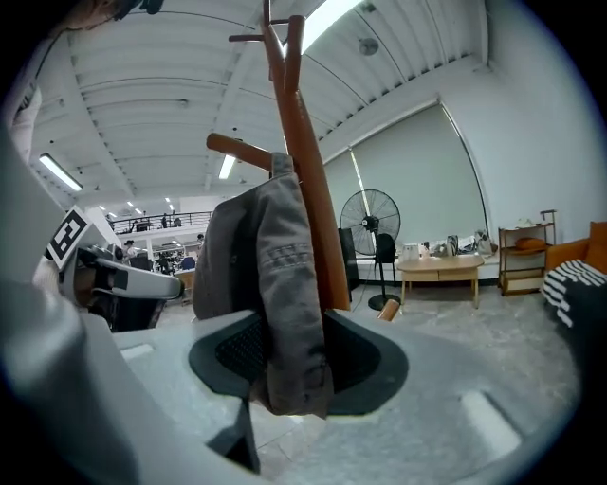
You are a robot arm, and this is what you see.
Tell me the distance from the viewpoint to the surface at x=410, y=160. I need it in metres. 1.665
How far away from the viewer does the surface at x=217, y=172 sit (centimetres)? 285.0
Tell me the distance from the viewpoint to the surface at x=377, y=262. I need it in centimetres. 213.7
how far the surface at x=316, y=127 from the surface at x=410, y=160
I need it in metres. 1.644
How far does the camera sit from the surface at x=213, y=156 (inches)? 85.5
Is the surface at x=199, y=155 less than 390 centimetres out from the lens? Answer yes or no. Yes.
